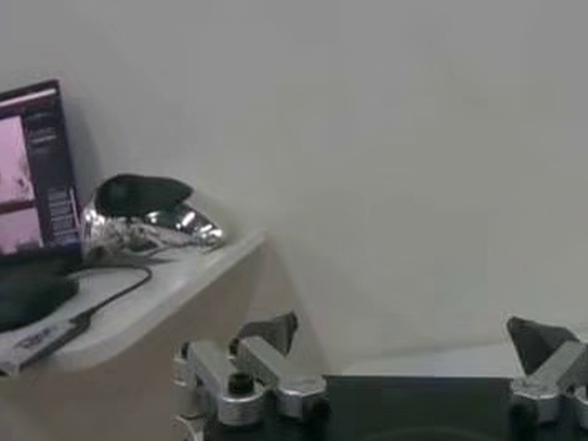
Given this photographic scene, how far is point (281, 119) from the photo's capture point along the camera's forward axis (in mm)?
729

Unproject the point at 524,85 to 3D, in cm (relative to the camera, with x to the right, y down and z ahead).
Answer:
(28.0, -16.5, 62.0)

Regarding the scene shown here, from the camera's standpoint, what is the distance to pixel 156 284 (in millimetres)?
599

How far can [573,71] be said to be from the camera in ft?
1.962

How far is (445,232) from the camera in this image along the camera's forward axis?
69.1 centimetres

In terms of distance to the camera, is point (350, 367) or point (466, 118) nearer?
point (466, 118)

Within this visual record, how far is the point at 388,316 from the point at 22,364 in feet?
1.462

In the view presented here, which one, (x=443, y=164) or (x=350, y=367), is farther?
(x=350, y=367)

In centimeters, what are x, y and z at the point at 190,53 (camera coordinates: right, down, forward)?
(-13.6, -22.4, 75.0)

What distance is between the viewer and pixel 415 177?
688mm

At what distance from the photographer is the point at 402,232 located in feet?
2.327

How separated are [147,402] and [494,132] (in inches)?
25.95

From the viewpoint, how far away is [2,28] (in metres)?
0.834

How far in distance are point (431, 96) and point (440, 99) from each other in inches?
0.44

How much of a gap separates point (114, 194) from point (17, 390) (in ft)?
1.458

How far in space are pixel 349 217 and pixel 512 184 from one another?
8.58 inches

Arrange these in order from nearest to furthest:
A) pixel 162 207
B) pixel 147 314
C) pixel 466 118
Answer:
pixel 147 314 → pixel 466 118 → pixel 162 207

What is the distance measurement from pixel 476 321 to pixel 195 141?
45.4 centimetres

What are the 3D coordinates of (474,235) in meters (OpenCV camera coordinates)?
(0.234, 0.020, 0.679)

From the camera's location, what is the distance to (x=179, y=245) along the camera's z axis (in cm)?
72.8

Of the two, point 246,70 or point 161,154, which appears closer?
point 246,70

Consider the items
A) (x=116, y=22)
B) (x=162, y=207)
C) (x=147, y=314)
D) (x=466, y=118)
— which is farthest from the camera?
(x=116, y=22)

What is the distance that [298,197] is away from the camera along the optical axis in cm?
74.5
